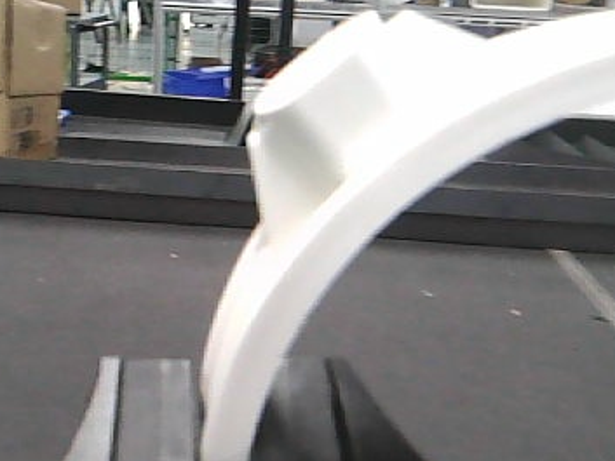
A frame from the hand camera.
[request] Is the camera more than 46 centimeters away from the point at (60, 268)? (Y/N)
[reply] Y
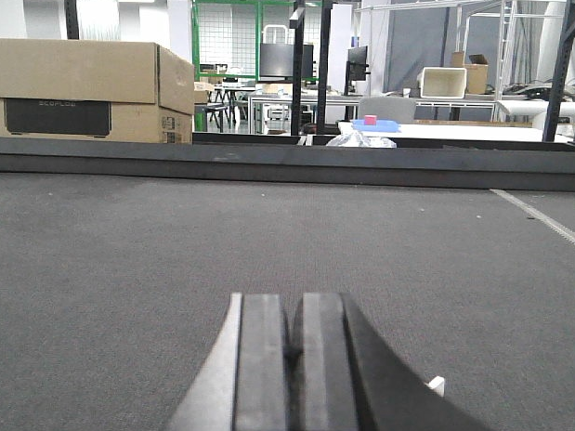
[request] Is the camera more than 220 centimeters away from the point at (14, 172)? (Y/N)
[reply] N
